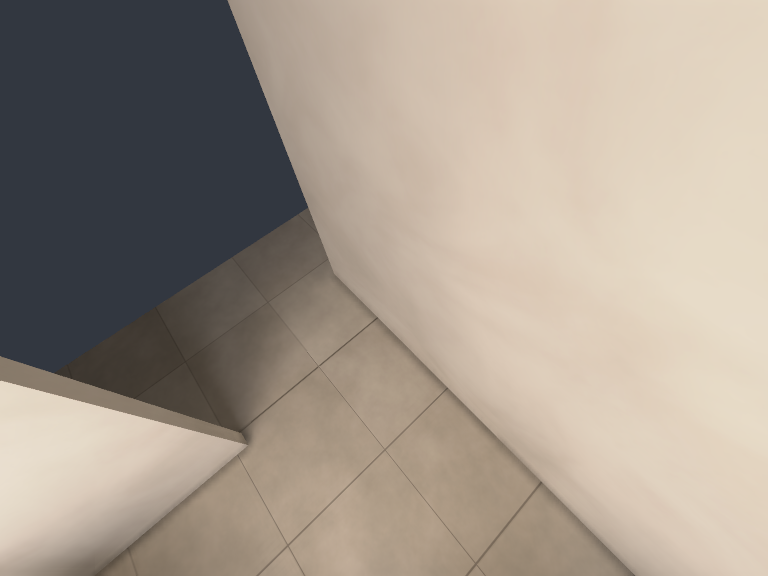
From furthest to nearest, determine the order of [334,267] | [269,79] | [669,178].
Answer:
[334,267] > [269,79] > [669,178]

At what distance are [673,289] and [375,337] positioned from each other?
4.043 feet

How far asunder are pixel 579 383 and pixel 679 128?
48.0cm

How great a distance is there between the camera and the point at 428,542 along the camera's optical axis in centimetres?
112.0

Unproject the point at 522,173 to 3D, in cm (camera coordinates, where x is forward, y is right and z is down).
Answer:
(42.8, 17.9, -14.8)

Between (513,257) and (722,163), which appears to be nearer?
(722,163)

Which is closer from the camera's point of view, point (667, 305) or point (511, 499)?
point (667, 305)

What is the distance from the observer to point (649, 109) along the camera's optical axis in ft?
0.937

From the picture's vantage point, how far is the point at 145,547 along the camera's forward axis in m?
1.184

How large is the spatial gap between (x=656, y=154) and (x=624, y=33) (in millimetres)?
106

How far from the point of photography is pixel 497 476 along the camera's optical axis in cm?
120.1

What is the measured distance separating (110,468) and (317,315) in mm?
909

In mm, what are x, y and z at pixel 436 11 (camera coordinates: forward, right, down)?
(382, 60, -319)

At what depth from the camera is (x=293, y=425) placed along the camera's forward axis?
135.6cm

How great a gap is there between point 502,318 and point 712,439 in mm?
344

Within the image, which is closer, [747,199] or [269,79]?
[747,199]

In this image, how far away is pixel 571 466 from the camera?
0.891 metres

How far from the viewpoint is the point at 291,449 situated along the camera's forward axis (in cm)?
130.9

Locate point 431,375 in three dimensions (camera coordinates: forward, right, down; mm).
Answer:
(1411, 202, 373)

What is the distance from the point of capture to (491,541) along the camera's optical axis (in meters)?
1.107

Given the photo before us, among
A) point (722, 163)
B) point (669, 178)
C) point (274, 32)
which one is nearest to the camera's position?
point (722, 163)

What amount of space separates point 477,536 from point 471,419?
0.373 meters

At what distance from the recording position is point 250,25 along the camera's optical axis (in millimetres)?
753
